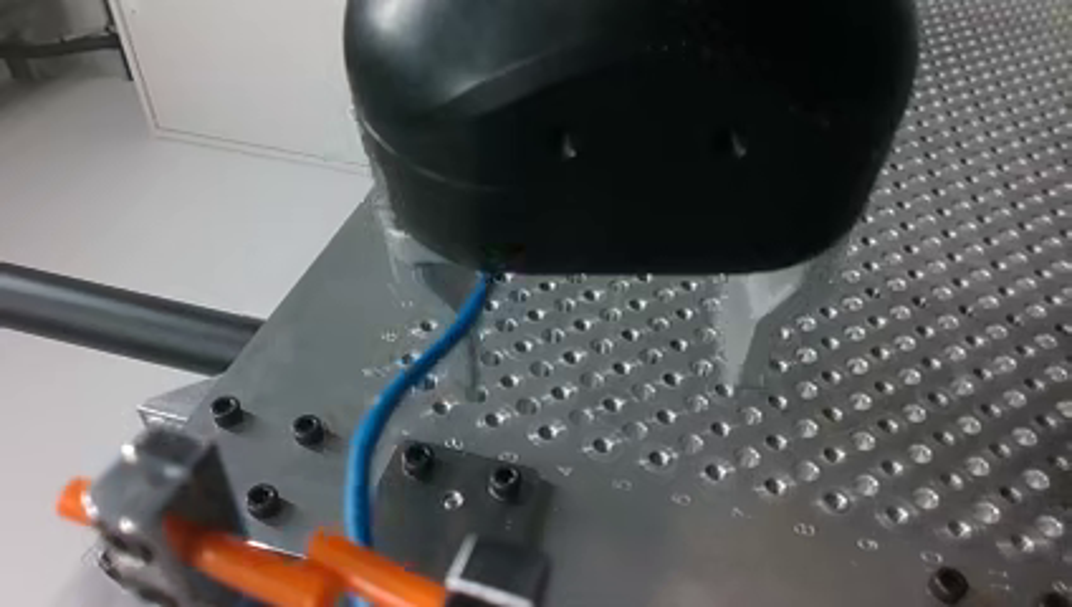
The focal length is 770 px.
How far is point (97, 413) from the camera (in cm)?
118.3
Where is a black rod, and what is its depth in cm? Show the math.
Position in the image: (155, 330)
Edges: (118, 352), (131, 291)
Size in the image = √((131 − 118)² + (352 − 291)²) = 62 px
Actual size ≈ 2.9 cm
Depth = focal length × actual size / size in the image = 770 × 2.9 / 62 = 36.0 cm
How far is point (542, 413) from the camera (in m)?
0.282
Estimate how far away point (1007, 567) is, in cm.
24.5
